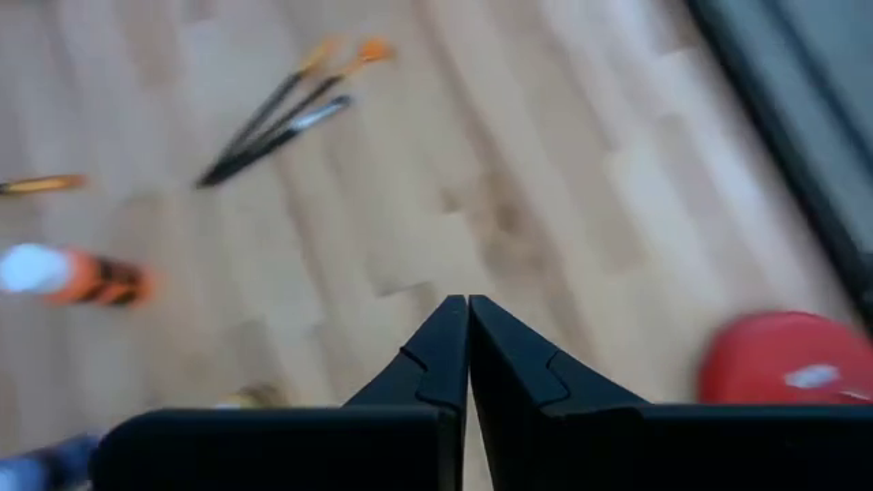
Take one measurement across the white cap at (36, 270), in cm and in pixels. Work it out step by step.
Real span: about 2.6 cm
Opposite edges: (36, 244), (36, 292)
Apparent span = 292 - 244 = 48 px
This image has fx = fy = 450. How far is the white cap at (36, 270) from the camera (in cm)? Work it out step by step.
Distance = focal length * real span / apparent span = 450 * 2.6 / 48 = 24.4 cm
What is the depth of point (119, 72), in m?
0.373
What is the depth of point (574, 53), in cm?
40.0
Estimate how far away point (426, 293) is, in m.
0.348
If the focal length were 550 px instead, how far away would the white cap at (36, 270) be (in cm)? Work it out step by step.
Distance = focal length * real span / apparent span = 550 * 2.6 / 48 = 29.8 cm
